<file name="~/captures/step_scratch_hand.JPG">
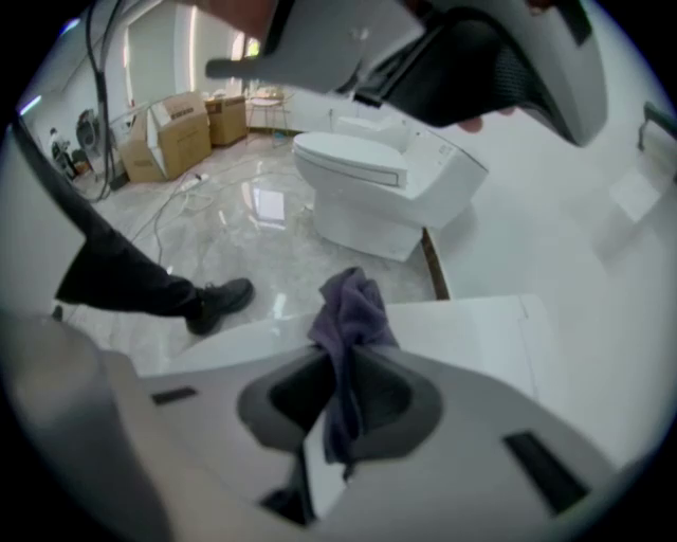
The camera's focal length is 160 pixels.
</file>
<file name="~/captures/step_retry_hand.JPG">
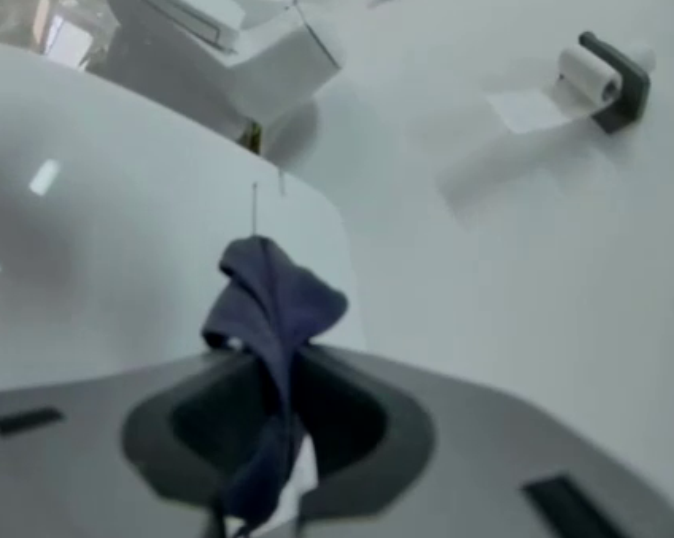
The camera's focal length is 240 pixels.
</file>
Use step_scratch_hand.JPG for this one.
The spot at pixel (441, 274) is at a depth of 773 millimeters.
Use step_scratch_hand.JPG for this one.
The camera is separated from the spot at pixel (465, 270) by 627 millimeters.
